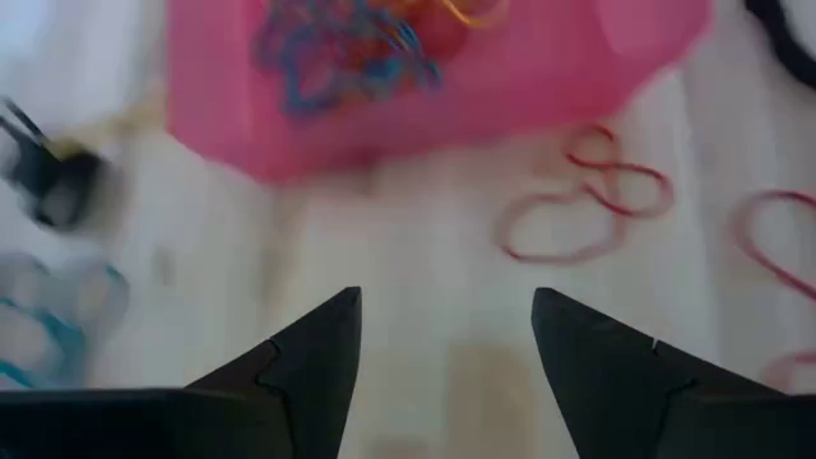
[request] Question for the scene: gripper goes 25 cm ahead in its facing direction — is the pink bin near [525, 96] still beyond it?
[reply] Nope
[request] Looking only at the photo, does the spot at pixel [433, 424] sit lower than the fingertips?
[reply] Yep
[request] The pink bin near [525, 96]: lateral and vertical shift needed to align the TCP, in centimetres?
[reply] Right by 4.9 cm, up by 4.9 cm
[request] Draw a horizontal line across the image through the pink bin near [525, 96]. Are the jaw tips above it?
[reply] Nope
